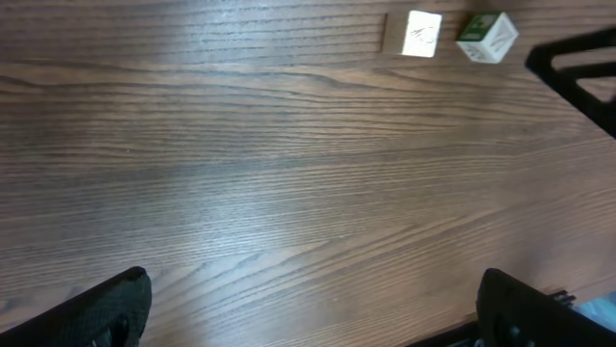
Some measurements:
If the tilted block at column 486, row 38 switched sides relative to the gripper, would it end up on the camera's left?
yes
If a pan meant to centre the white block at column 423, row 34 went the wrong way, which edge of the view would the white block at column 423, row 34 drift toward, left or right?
right
